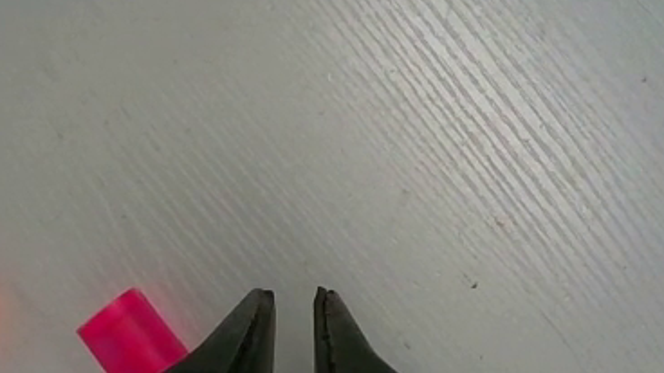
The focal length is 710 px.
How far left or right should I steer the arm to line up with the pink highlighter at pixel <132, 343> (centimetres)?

left by 5.9

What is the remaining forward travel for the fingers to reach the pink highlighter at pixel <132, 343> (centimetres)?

3.9

